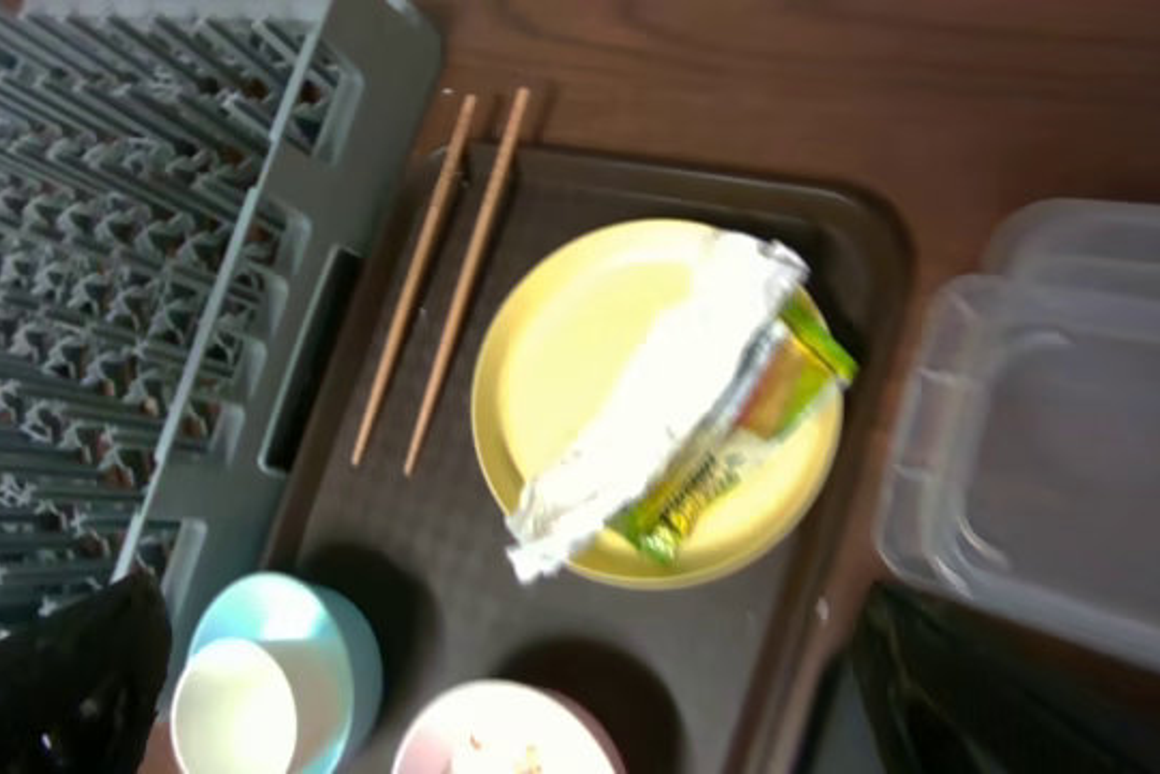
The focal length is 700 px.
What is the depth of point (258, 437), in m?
0.422
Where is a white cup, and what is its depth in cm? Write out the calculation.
Pixel: (258, 708)
Edges: (172, 706), (349, 706)
Size in the image = 349 − 172 = 177 px
Real size ≈ 8.6 cm
Distance = focal length × real size ÷ size in the image = 700 × 8.6 ÷ 177 = 34.0 cm
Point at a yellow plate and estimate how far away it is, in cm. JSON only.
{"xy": [583, 308], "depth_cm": 38.6}
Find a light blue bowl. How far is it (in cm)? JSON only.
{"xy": [267, 609], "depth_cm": 39.7}
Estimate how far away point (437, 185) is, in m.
0.437
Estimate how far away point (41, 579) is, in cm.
49.6
